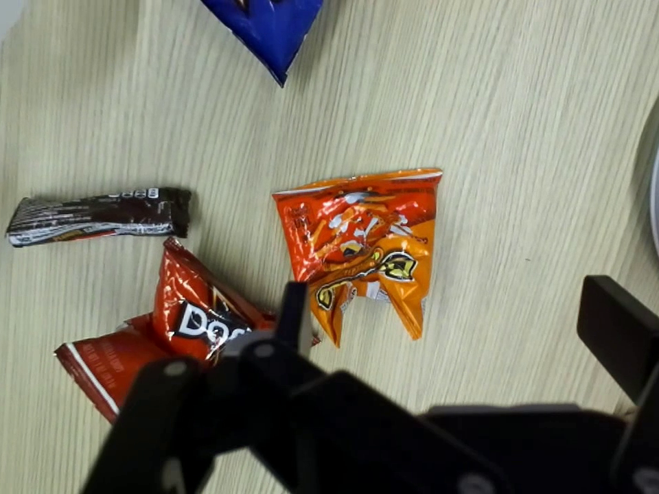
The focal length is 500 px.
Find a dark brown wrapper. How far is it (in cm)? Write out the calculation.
Location: (99, 216)
Opposite edges: (9, 222), (188, 211)
Span in the image = √((188 - 9)² + (222 - 211)²) = 179 px
Physical span ≈ 11.9 cm
Distance = focal length × physical span / span in the image = 500 × 11.9 / 179 = 33.2 cm
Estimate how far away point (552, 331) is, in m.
0.396
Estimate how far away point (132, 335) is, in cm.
33.0
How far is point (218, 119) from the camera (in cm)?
35.9
